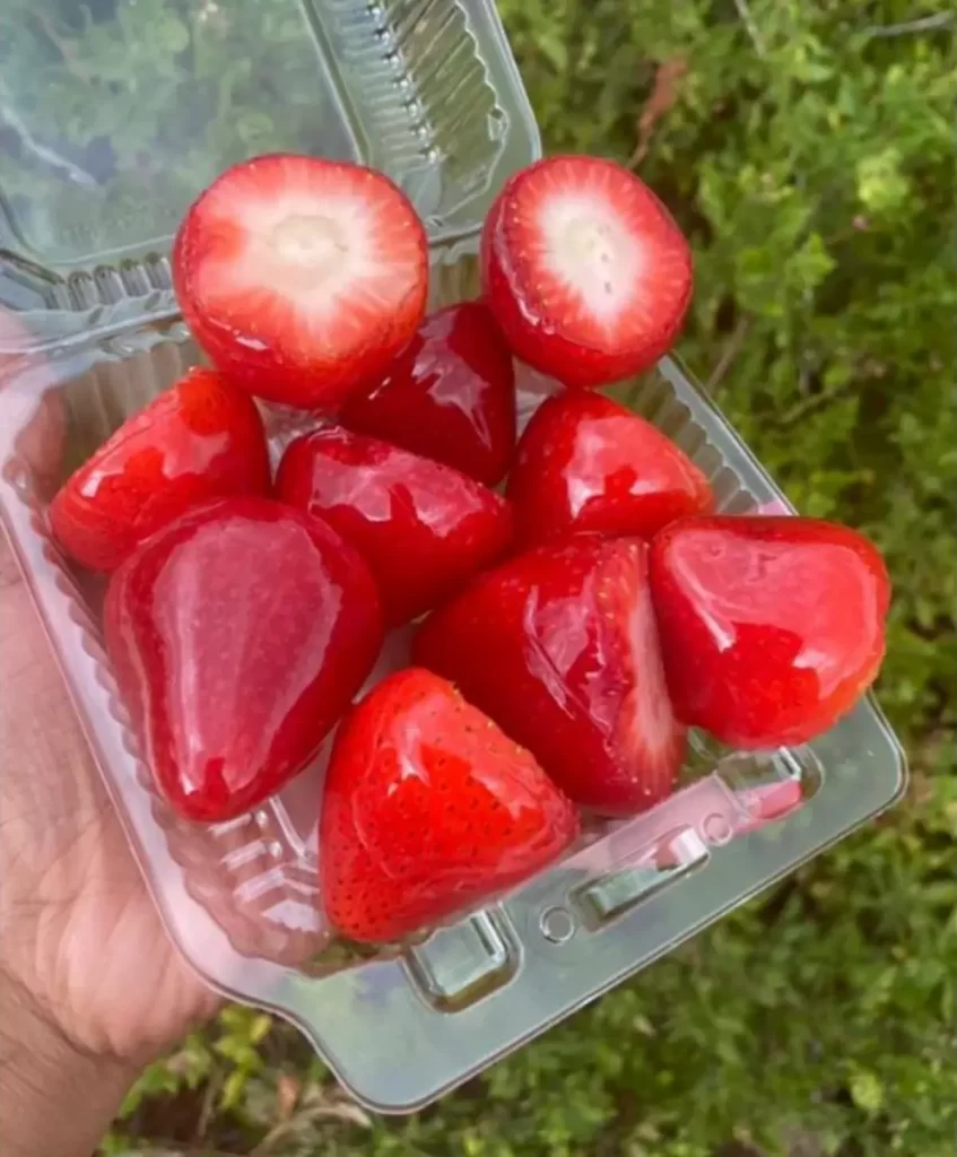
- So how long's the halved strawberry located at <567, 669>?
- 0.040 m.
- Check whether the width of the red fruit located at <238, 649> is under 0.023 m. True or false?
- False.
